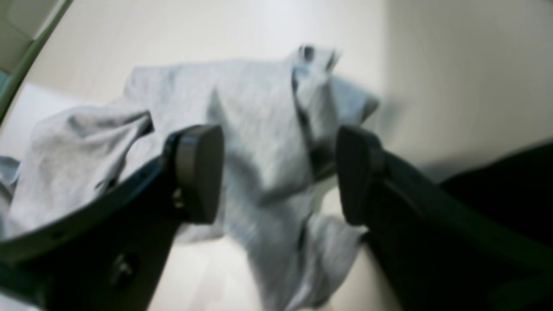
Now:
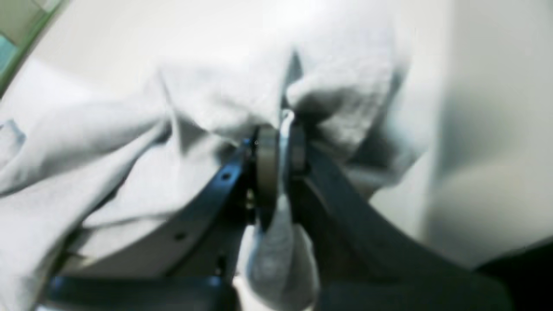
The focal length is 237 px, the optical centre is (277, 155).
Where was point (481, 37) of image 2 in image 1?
out of view
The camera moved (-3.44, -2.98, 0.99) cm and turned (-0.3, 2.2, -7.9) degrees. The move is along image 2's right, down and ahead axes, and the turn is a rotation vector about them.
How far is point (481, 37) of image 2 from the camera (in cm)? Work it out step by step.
Match in image 1: out of view, so can't triangulate
Estimated depth ≈ 20.2 cm
